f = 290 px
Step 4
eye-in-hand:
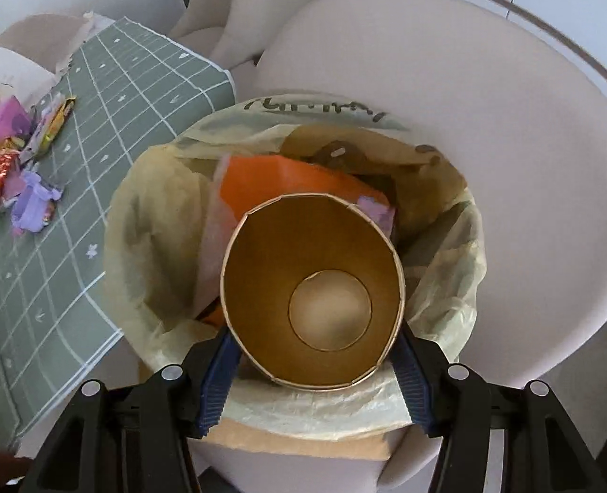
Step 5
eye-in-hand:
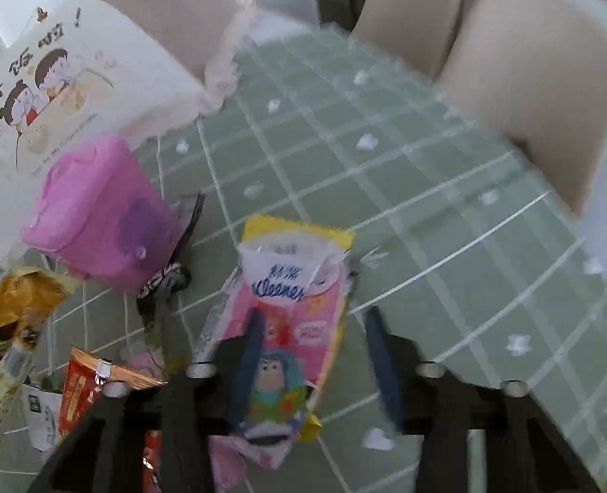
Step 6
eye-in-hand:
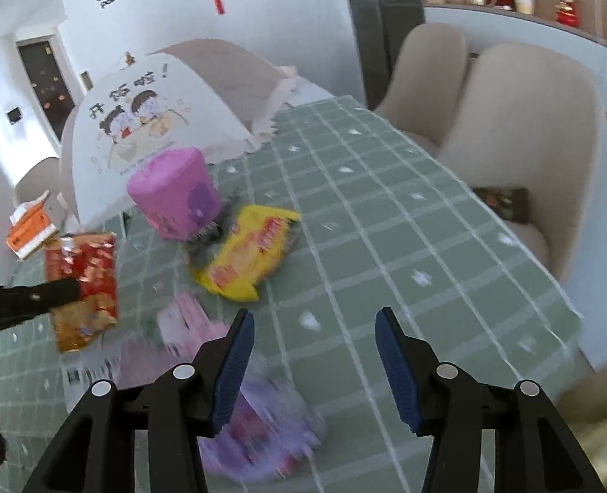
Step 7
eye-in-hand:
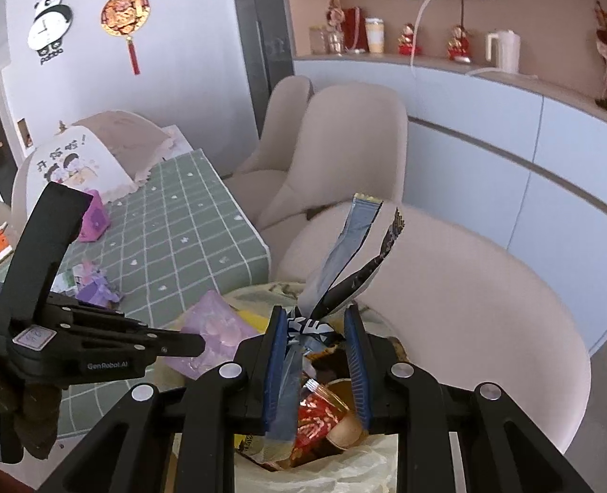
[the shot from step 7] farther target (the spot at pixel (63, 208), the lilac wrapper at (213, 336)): lilac wrapper at (213, 336)
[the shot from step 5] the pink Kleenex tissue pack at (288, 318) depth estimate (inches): 5.2
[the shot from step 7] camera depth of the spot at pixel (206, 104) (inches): 79.6
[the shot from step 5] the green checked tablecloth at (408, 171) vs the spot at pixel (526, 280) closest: spot at pixel (526, 280)
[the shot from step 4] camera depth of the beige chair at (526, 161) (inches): 5.8
